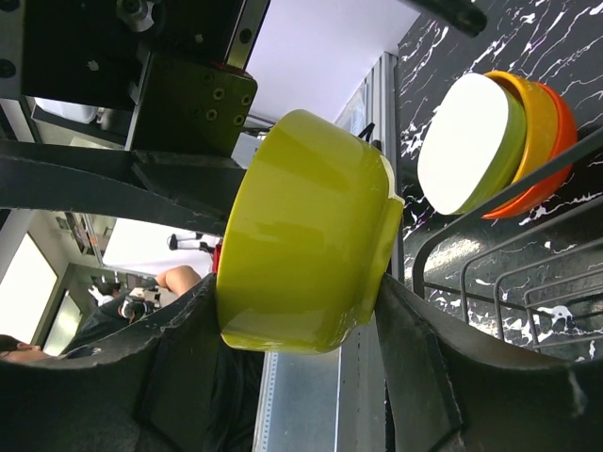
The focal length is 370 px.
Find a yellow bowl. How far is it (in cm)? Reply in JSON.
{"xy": [313, 226], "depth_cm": 12.1}
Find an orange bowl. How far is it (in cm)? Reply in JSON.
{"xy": [530, 200], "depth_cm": 26.9}
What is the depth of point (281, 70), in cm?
79.3
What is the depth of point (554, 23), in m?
0.348
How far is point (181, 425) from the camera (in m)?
0.095
